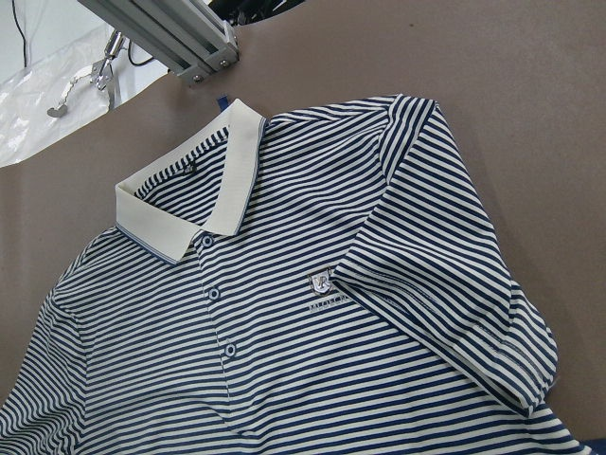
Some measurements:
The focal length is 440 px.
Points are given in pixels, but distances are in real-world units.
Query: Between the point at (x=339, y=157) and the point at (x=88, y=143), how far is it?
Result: 32.0 cm.
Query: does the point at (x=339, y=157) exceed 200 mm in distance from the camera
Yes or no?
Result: Yes.
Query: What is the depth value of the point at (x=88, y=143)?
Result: 51.1 cm.
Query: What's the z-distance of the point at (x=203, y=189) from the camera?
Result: 42.6 cm.
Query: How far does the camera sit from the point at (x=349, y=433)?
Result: 31.2 cm.
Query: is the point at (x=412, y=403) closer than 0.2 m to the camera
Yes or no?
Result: No.
